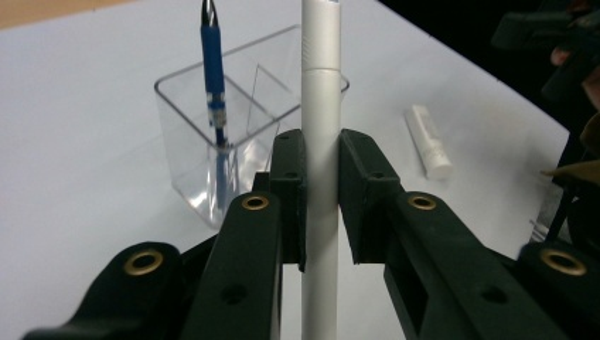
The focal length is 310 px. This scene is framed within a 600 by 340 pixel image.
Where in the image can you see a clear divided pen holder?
(191, 119)

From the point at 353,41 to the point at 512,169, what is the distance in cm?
26.4

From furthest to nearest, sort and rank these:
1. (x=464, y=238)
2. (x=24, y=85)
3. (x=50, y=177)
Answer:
(x=24, y=85) → (x=50, y=177) → (x=464, y=238)

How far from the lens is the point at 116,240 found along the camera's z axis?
0.217m

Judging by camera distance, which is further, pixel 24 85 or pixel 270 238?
pixel 24 85

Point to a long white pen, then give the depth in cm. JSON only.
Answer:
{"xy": [321, 106], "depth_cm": 9.2}

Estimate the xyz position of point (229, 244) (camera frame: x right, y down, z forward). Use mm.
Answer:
(-14, 15, 61)

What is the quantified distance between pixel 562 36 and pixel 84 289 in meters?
0.360

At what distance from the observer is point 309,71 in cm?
9.2

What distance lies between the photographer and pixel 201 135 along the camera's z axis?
15.8cm

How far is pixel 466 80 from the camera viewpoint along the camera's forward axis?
44.6cm

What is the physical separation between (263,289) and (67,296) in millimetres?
208

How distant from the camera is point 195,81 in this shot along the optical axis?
0.195 metres

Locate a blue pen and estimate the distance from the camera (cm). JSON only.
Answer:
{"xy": [214, 78], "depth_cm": 18.7}

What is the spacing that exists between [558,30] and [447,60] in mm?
273

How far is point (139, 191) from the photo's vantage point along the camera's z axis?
241 millimetres

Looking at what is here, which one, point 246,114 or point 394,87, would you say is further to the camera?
point 394,87

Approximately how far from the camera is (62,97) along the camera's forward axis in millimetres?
274

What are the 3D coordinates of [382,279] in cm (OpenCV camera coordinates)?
(6.6, 8.8, 24.6)

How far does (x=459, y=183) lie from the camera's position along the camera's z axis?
32.5 centimetres
